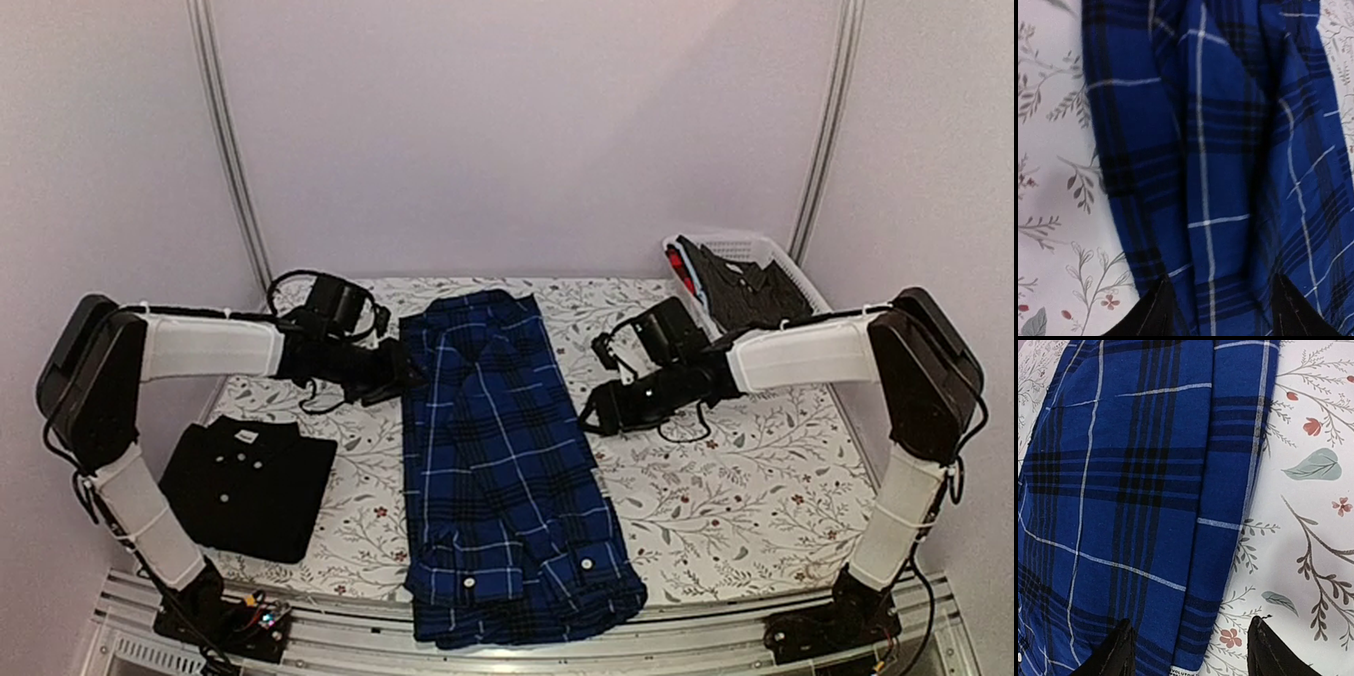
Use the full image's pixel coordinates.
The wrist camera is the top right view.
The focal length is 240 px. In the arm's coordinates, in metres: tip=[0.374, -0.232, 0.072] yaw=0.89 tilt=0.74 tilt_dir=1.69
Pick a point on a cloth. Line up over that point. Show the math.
Cloth: at (1217, 140)
Spot straight below the gripper: (1173, 251)
Gap right in the picture ≈ 0.027 m
Gap up in the picture ≈ 0.071 m
Picture right, in the arm's axes = (cos(yaw), sin(yaw)) = (cos(0.89), sin(0.89)) = (0.629, 0.777)
Picture up, in the arm's axes = (-sin(yaw), cos(yaw)) = (-0.777, 0.629)
Move = gap right × picture right + gap up × picture up = 0.027 × (0.629, 0.777) + 0.071 × (-0.777, 0.629) = (-0.038, 0.066) m
New position = tip + move = (0.374, -0.232) + (-0.038, 0.066) = (0.336, -0.166) m
Distance to move = √((-0.038)² + 0.066²) = 0.076 m
Lined up before the move (within 0.02 m)? 0.076 ≥ 0.02, so no
